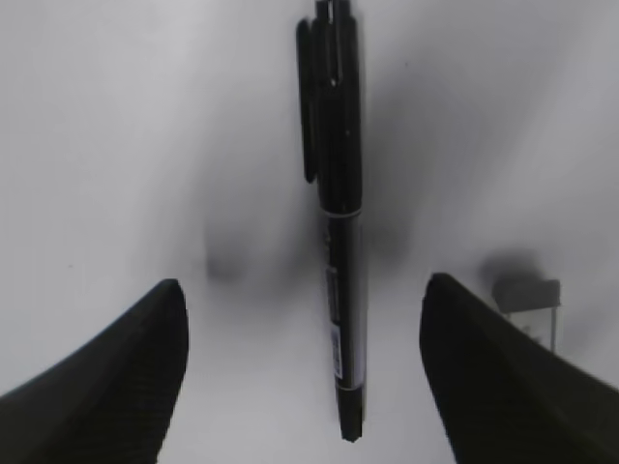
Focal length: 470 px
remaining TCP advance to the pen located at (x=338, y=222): 0.7 cm
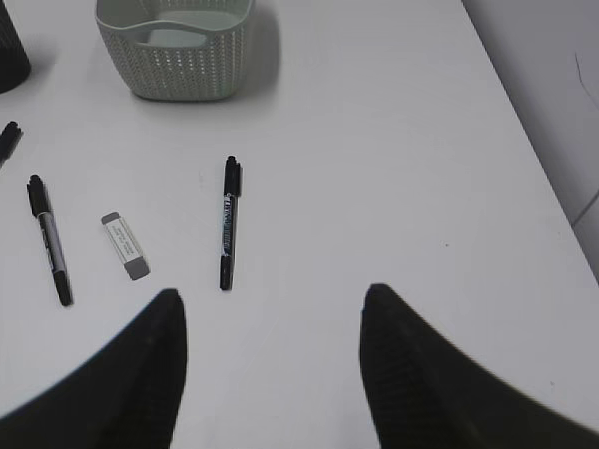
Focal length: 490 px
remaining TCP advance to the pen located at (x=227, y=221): 27.2 cm
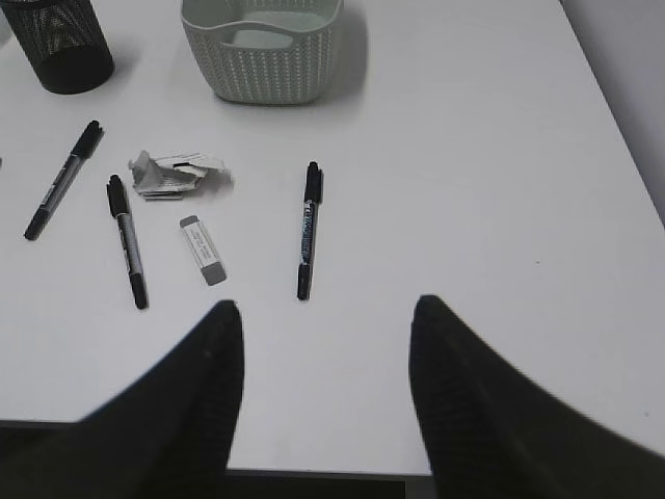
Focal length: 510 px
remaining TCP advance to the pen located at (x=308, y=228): 27.6 cm
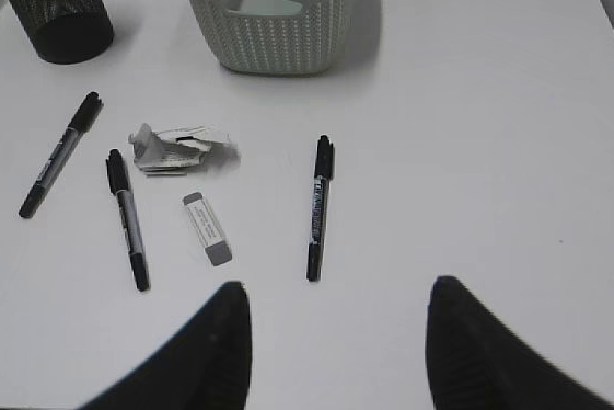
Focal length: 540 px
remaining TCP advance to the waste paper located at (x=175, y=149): 32.7 cm
